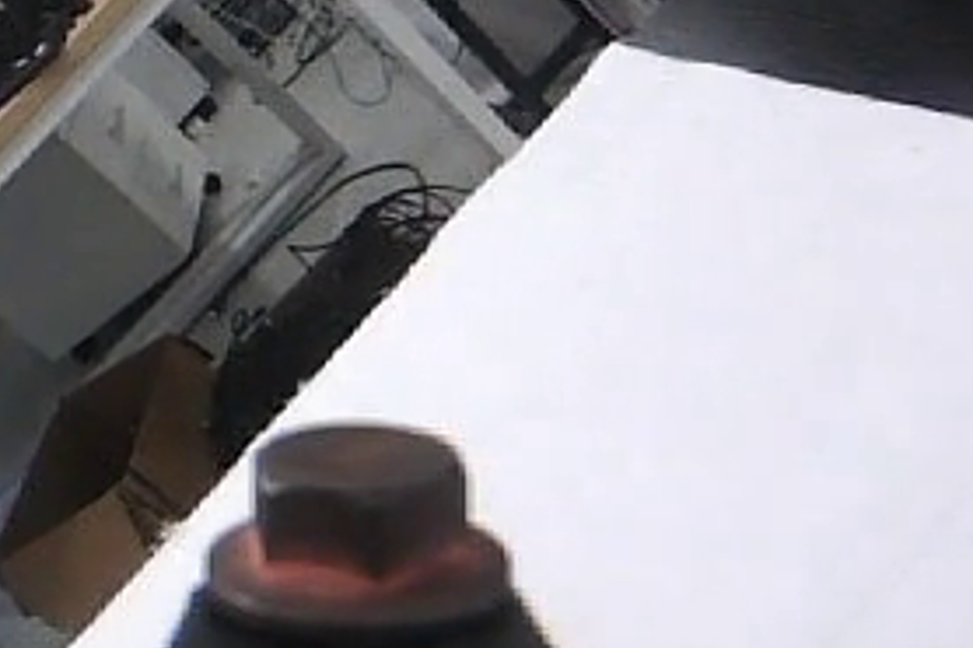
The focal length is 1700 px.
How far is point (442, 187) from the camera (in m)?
2.646
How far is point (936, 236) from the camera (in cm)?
60.9
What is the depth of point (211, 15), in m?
3.341
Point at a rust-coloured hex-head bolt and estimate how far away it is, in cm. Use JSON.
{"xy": [358, 537], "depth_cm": 10.4}
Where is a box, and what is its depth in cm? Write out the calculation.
Location: (124, 467)
Endpoints: (7, 589), (209, 365)
Size in the image = √((209 - 7)² + (589 - 365)²) = 302 px
Physical size ≈ 41.2 cm
Distance = focal length × physical size / size in the image = 1700 × 41.2 / 302 = 231.9 cm
